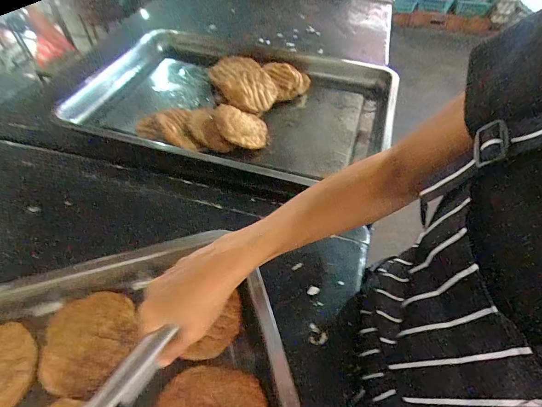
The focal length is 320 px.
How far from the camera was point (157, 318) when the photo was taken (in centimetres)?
28.7

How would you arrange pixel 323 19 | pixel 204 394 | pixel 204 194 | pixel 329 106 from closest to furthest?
1. pixel 204 394
2. pixel 204 194
3. pixel 329 106
4. pixel 323 19

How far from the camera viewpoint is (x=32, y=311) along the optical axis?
14.81 inches

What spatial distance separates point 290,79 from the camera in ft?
2.238

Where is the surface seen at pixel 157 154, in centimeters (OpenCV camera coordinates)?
(-18.4, -7.9, 51.5)

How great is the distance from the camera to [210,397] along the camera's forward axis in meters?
0.329

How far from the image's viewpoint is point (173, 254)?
39.4 cm

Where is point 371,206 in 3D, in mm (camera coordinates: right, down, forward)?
(103, 4, 325)

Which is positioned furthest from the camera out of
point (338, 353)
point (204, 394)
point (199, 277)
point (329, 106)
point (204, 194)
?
point (329, 106)

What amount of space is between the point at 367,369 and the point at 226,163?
0.338 metres

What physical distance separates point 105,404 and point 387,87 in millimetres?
712

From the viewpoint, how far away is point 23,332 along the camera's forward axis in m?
0.360

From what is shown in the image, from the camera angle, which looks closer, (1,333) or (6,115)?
(1,333)

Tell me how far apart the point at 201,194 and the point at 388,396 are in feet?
1.186

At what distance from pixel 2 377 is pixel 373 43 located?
111.4 cm

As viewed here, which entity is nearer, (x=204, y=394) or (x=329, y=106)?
(x=204, y=394)

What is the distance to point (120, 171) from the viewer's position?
1.734 ft

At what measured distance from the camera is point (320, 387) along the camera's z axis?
0.359 metres

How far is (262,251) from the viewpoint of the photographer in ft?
0.926

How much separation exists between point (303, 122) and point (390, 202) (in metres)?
0.371

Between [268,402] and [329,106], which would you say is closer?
[268,402]

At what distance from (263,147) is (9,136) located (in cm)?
47.0

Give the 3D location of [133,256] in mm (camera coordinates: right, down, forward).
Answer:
(-166, 64, 384)
